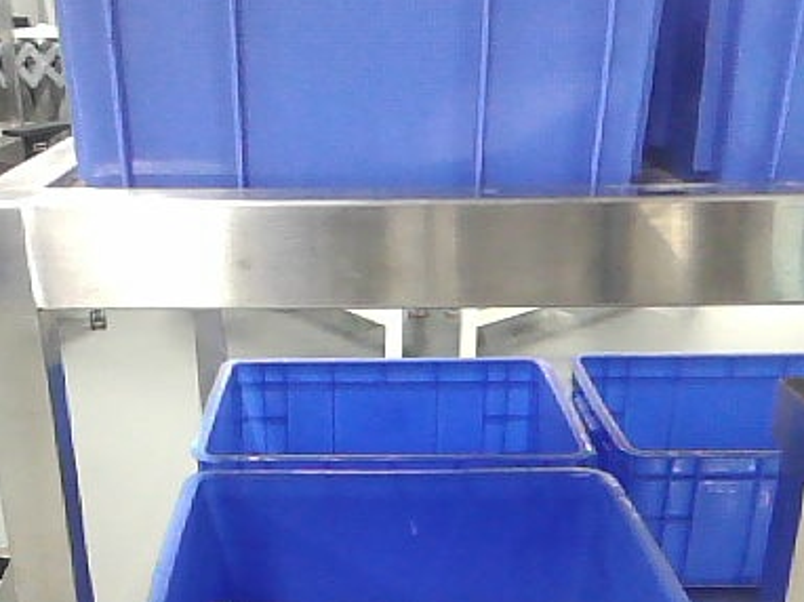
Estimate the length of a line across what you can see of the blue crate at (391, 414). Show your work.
Real size ≈ 42.0 cm
Edges: (205, 414), (575, 414)
Size in the image = 575 - 205 = 370 px
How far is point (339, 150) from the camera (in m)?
0.58
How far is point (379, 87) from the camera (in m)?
0.57
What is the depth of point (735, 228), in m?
0.55
